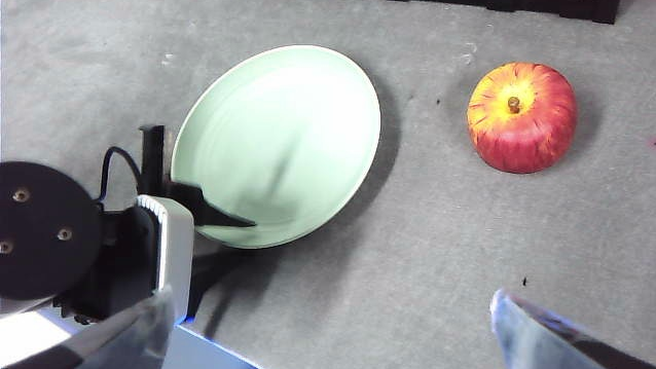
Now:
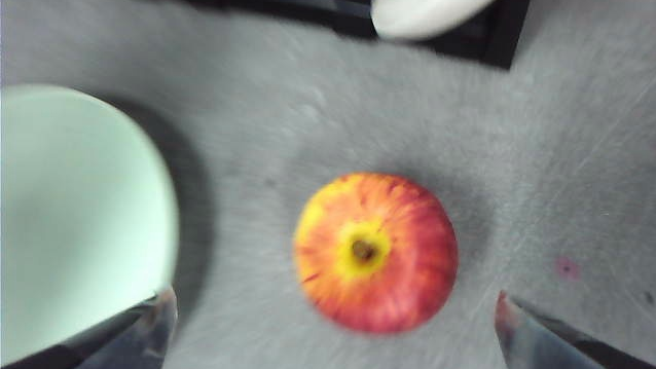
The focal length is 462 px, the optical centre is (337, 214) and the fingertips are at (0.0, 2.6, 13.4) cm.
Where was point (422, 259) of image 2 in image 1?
[555, 101]
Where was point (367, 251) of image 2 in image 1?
[518, 101]
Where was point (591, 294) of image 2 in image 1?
out of view
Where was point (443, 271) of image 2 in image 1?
[568, 109]
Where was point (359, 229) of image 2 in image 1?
[513, 89]
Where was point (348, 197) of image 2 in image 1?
[506, 73]
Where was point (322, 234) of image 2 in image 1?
[488, 95]
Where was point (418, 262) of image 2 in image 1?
[553, 102]
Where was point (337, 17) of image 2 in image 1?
out of view
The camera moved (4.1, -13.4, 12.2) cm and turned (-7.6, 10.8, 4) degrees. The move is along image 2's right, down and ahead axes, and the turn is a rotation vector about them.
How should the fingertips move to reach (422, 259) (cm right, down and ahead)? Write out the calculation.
Match in image 1: (555, 101)
Lens distortion: small
Without the rotation = (555, 101) rotated by (7.6, -10.8, -4) degrees = (453, 32)
Parallax in y = 32 - 259 = -227 px
Pixels from centre = 32 - 214 = -182 px
Depth = (focal length · move down - pixels from centre · move ahead) / parallax = (462 · (-13.4) - (-182) · 12.2) / (-227) = (-6190.8 - (-2220.4)) / (-227) = -3970.4 / (-227) = 17.5 cm
Right of the camera = (x - centre x) · depth / focal length = (422 - 337) · 17.5 / 462 = 3.2 cm
Down from the camera = (y - centre y) · depth / focal length = (259 - 214) · 17.5 / 462 = 1.7 cm
From the fingertips = (right, down, depth) - fingertips = (3.2, 1.7, 17.5) - (0.0, 2.6, 13.4) = (3.2, -0.9, 4.1) cm
Would closing now pinch that exact spot? no
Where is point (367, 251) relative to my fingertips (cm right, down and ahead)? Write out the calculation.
Match in image 1: (518, 101)
Lens distortion: small
Without the rotation = (518, 101) rotated by (7.6, -10.8, -4) degrees = (419, 32)
Parallax in y = 32 - 251 = -219 px
Pixels from centre = 32 - 214 = -182 px
Depth = (focal length · move down - pixels from centre · move ahead) / parallax = (462 · (-13.4) - (-182) · 12.2) / (-219) = (-6190.8 - (-2220.4)) / (-219) = -3970.4 / (-219) = 18.1 cm
Right of the camera = (x - centre x) · depth / focal length = (367 - 337) · 18.1 / 462 = 1.2 cm
Down from the camera = (y - centre y) · depth / focal length = (251 - 214) · 18.1 / 462 = 1.4 cm
From the fingertips = (right, down, depth) - fingertips = (1.2, 1.4, 18.1) - (0.0, 2.6, 13.4) = (1.2, -1.2, 4.7) cm
Would closing now pinch that exact spot? no
